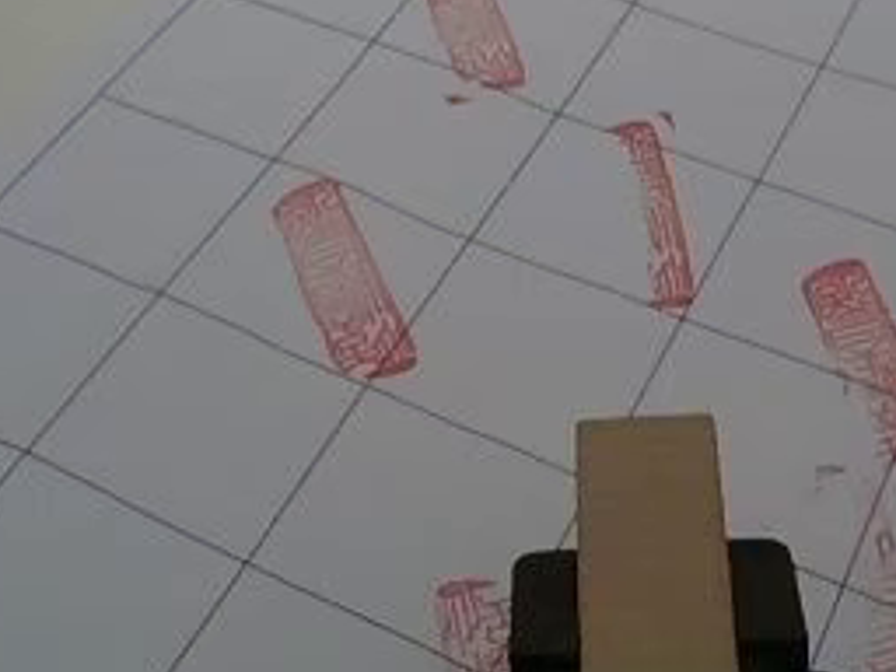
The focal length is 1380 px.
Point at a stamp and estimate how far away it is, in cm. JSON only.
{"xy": [656, 607], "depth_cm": 15.5}
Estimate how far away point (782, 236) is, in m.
0.221
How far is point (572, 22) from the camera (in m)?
0.249
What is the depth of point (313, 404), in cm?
20.8
